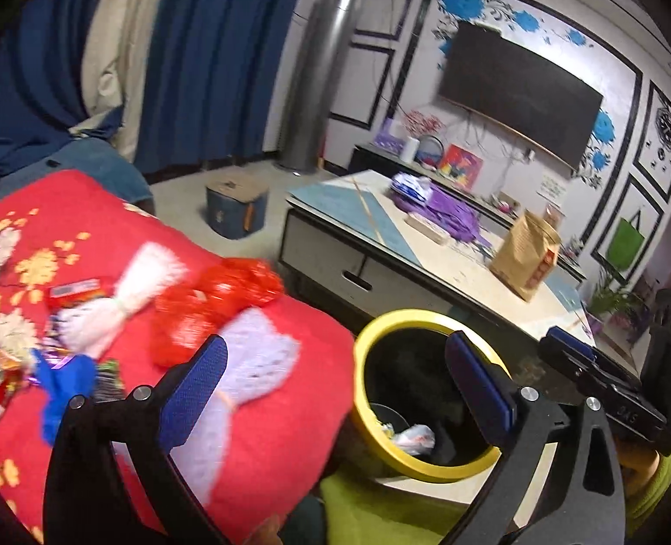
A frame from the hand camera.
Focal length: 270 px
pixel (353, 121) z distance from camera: 83.6 inches
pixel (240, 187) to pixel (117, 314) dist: 46.0 inches
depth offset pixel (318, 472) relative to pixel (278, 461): 1.1 inches
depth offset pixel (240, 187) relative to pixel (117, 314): 40.9 inches
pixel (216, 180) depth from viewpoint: 48.7 inches
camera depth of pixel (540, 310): 27.7 inches
